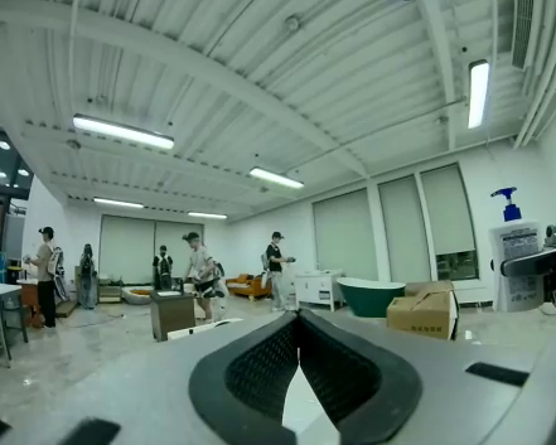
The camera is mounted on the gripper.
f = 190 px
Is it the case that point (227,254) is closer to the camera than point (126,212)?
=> no
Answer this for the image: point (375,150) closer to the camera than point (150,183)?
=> yes
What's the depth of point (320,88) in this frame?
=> About 1.73 m from the camera.
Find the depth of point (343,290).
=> The camera is 3.22 m from point (343,290).
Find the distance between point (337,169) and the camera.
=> Point (337,169) sits about 3.64 m away.
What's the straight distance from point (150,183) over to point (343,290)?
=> About 4.54 m.
